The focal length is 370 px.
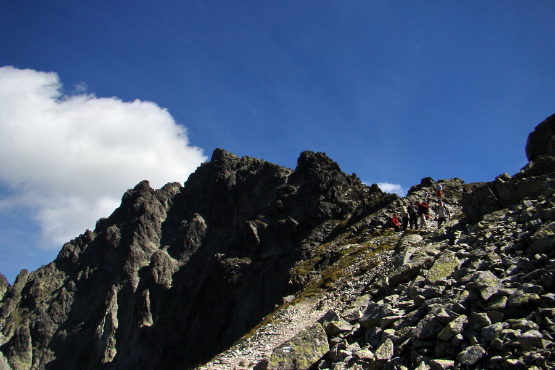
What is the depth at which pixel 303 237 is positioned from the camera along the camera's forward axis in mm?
76000

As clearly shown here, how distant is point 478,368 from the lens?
7.70 meters

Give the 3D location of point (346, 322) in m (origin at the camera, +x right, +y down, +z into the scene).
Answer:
(2.41, 4.77, 12.98)

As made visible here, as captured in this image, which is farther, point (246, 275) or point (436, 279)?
point (246, 275)

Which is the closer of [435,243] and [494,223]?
[494,223]

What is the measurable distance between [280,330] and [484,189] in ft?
46.4

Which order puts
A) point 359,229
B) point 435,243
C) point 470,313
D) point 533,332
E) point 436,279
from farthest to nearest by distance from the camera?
point 359,229, point 435,243, point 436,279, point 470,313, point 533,332

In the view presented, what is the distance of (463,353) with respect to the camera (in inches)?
316

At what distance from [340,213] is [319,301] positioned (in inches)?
2101

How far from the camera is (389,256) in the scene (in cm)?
2488

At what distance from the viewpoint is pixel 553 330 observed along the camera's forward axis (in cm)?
755

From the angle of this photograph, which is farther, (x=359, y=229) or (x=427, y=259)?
(x=359, y=229)

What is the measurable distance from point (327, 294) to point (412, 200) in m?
29.5

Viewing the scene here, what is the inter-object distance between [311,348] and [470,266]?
6135mm

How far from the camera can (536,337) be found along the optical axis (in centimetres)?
743

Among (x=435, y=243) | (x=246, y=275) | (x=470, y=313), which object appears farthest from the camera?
(x=246, y=275)

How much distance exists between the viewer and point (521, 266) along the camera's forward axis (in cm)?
1108

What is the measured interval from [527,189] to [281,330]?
47.8ft

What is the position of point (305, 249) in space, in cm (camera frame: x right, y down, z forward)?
(475, 1090, 6319)

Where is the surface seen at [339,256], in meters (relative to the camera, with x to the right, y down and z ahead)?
(5.86, 6.74, 35.34)

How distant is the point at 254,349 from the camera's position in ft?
54.5

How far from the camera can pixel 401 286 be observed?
48.6 feet

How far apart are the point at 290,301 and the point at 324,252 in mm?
16684
